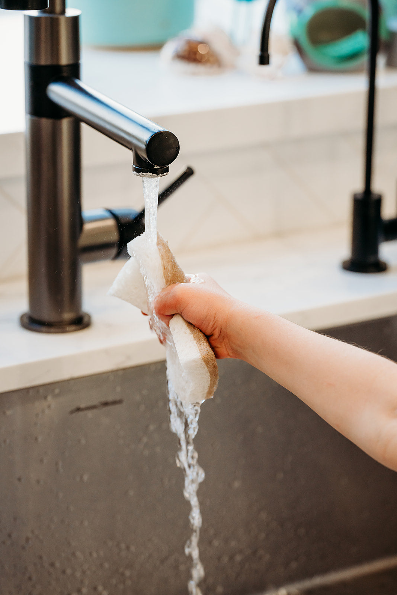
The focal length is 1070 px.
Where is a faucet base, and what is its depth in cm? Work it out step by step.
Location: (54, 326)
Endpoints: (21, 325), (90, 323)
Apparent size = sqrt((90 - 21)**2 + (325 - 323)**2) = 69 px
Physical size ~ 5.4 cm
Distance from the camera = focal length * physical size / apparent size = 1070 * 5.4 / 69 = 83.7 cm
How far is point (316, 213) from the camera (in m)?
1.07
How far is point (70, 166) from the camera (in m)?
0.78
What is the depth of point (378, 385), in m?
0.65
